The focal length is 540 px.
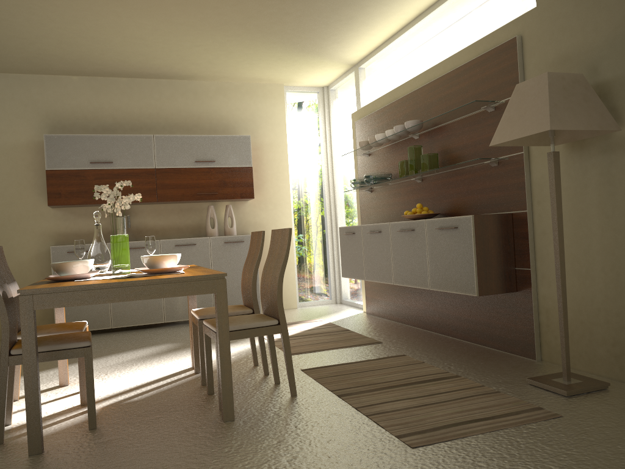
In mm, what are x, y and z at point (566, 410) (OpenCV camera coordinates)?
(1289, 892, 2751)

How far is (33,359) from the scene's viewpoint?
258cm

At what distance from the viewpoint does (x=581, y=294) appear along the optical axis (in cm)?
340

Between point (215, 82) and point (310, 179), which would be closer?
point (215, 82)

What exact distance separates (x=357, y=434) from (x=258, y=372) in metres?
1.44

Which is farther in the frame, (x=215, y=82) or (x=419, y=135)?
(x=215, y=82)

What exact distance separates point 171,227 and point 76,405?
353cm

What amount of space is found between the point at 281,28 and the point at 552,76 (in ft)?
9.99

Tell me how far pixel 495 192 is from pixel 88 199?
436 cm

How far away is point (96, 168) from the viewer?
609 cm

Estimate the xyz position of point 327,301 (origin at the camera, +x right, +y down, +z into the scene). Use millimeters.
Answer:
(206, 928, 7448)

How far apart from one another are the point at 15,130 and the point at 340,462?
5.61 metres

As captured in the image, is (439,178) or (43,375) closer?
(43,375)

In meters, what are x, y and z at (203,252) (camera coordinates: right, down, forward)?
(-1.30, 0.22, 6.47)

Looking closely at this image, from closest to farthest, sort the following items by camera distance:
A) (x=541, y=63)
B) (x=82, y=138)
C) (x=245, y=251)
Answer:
1. (x=541, y=63)
2. (x=82, y=138)
3. (x=245, y=251)

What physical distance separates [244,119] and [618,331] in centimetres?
512

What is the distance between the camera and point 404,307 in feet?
17.9

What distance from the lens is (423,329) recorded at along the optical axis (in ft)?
16.9

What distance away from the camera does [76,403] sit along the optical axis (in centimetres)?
340

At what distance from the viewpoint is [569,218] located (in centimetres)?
345

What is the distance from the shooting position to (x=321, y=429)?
2692 mm

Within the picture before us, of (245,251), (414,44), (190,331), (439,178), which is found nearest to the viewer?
(190,331)

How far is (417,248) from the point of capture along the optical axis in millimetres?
4505
